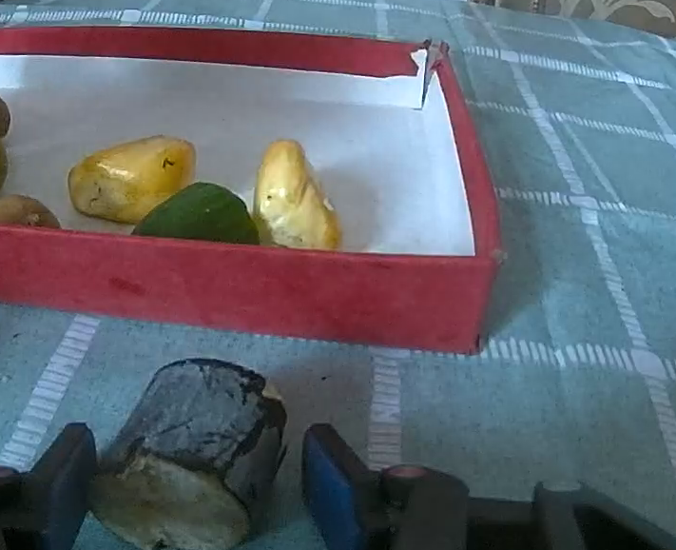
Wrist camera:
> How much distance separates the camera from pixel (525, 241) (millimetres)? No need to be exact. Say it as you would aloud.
Two hundred seventy-eight millimetres.
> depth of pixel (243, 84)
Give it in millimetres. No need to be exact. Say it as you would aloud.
Three hundred fifty-six millimetres.
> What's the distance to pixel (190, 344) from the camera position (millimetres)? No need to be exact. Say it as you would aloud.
Two hundred four millimetres.
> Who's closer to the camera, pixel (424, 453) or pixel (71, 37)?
Pixel (424, 453).
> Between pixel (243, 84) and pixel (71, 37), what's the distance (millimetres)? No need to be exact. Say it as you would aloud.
Ninety-seven millimetres.
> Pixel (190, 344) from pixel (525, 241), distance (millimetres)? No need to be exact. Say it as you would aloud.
One hundred forty-four millimetres.
